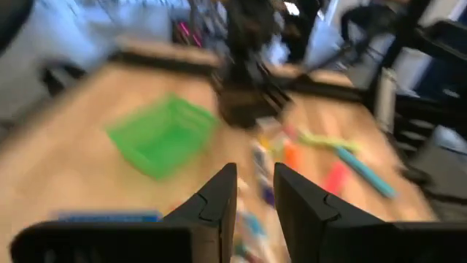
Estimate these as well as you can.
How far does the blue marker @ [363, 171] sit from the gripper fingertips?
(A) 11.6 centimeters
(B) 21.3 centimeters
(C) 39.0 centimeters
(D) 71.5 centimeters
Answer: (C) 39.0 centimeters
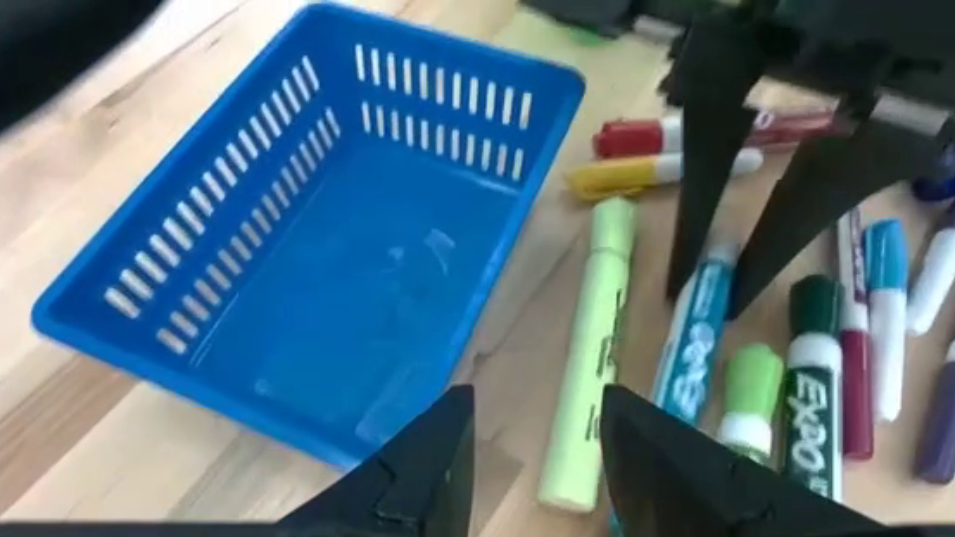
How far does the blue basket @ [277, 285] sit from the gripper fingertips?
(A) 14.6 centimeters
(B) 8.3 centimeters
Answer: (A) 14.6 centimeters
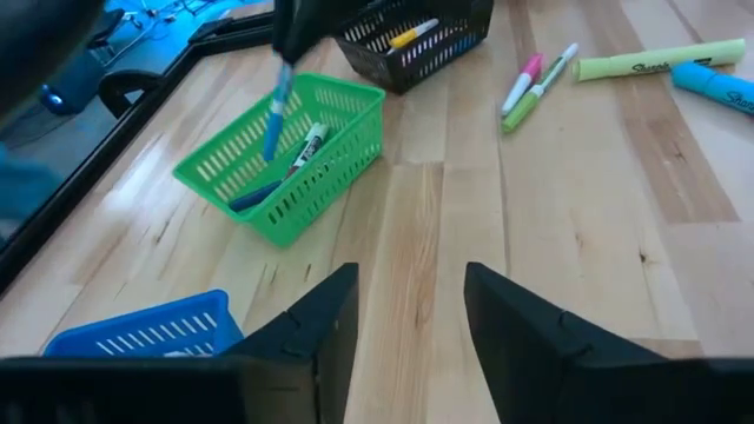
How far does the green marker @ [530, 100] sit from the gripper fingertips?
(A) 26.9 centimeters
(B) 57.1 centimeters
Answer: (A) 26.9 centimeters
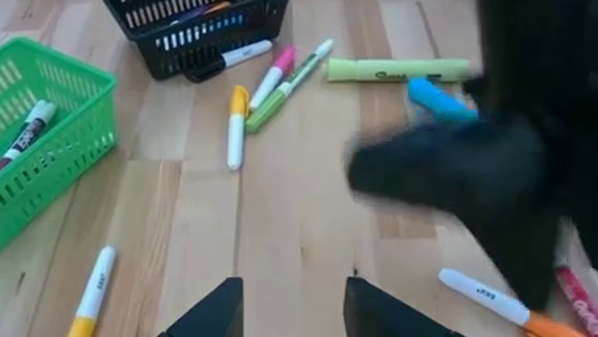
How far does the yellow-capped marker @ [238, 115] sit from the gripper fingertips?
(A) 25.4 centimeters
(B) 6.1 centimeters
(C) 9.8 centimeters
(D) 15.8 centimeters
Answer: (A) 25.4 centimeters
